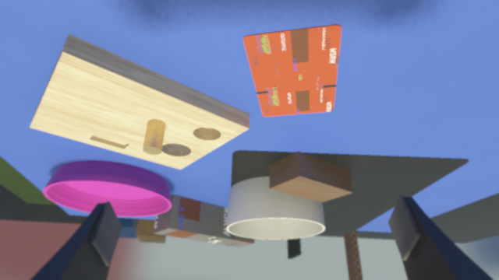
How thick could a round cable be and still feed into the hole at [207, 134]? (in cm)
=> 2.2
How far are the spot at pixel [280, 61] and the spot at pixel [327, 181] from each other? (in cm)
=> 16.1
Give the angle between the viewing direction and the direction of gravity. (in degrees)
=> 62
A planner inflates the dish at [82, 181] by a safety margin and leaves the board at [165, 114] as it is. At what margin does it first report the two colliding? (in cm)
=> 4.7
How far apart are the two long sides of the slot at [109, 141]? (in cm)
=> 1.3
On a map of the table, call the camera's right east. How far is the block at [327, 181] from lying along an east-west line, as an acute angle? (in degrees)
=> 36
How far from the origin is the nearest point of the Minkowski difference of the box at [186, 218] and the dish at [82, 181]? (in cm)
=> 0.6
